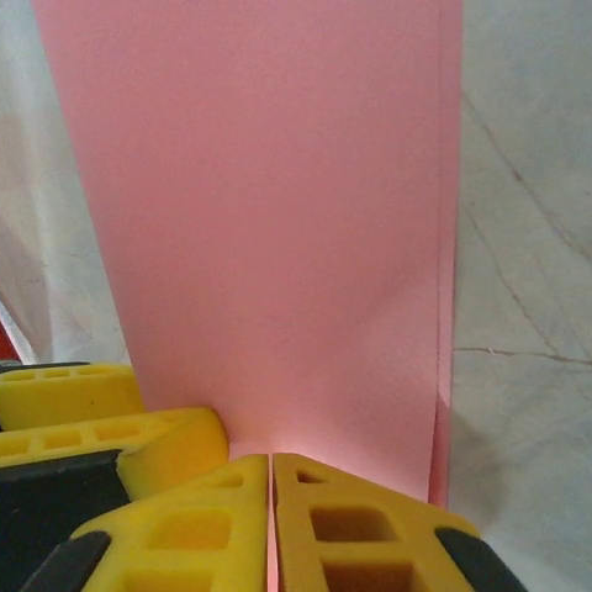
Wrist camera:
Alignment to the pink paper sheet near (265, 144), two components please: lateral and vertical. (in cm) Answer in JSON. Positive means left and down. -> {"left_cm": 0.1, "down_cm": -5.8}
Along the approach axis only, how far from the fingertips to the pink paper sheet near (265, 144)? (in cm) Answer in JSON. -> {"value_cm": 2.7}
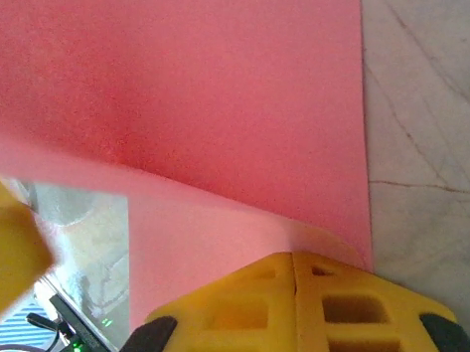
Alignment to the pink paper sheet near (169, 35), two components please: lateral and vertical. (in cm) Answer in JSON. Count left and down as positive. -> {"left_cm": 2.6, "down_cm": -5.4}
Along the approach axis only, how far from the fingertips to the pink paper sheet near (169, 35)? (in cm) Answer in JSON. -> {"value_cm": 1.2}
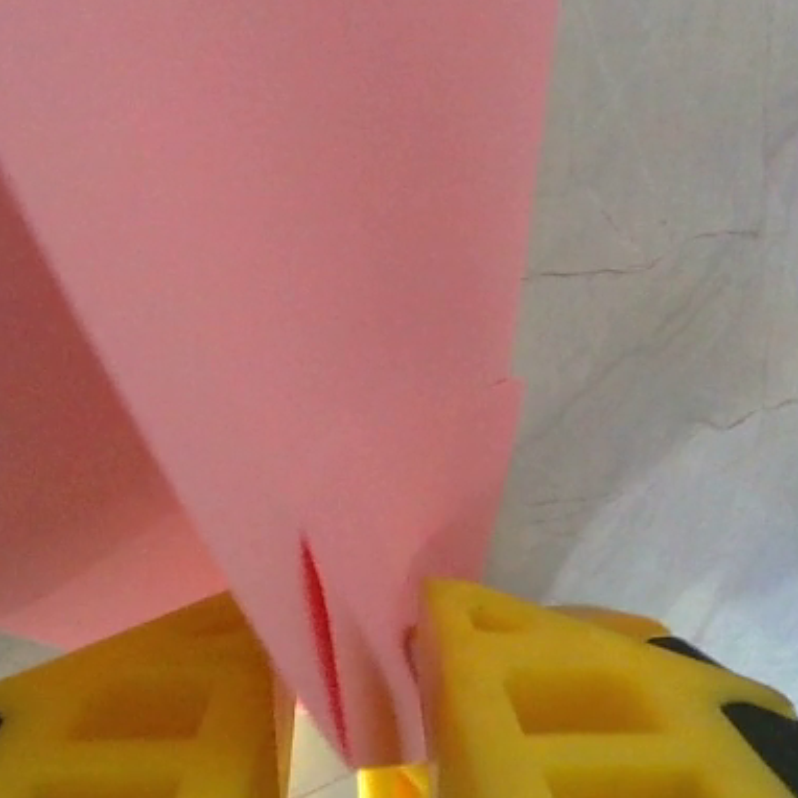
Alignment to the pink paper sheet near (239, 47), two components please: lateral and vertical. (in cm) Answer in JSON. Positive means left and down. -> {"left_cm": 1.3, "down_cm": -5.9}
Along the approach axis only, how far from the fingertips to the pink paper sheet near (239, 47)? (in cm) Answer in JSON. -> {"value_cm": 2.7}
